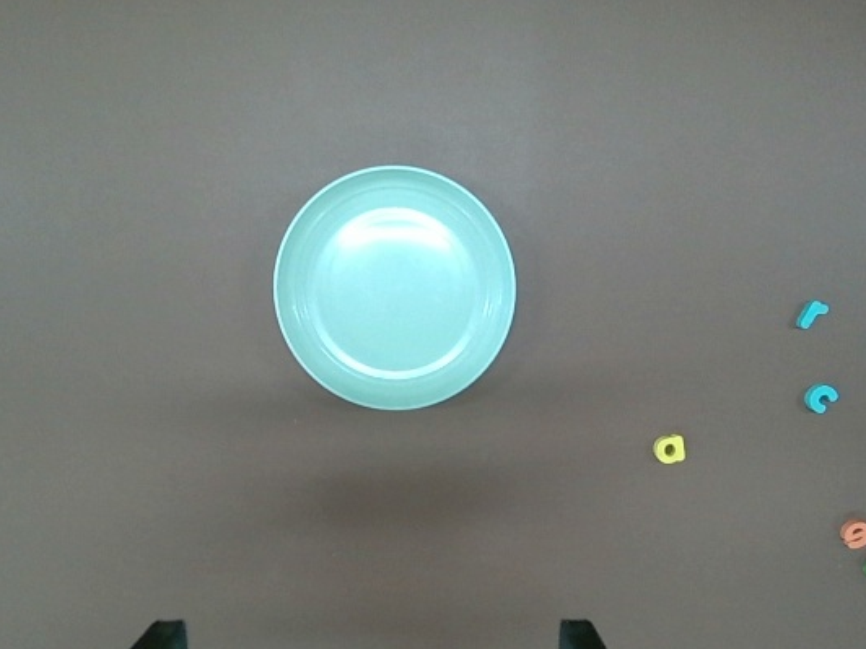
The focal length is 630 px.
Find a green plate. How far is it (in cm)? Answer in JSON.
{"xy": [394, 282], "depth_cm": 52.9}
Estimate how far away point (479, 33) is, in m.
0.496
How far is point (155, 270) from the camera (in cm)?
53.1
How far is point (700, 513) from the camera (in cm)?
58.3
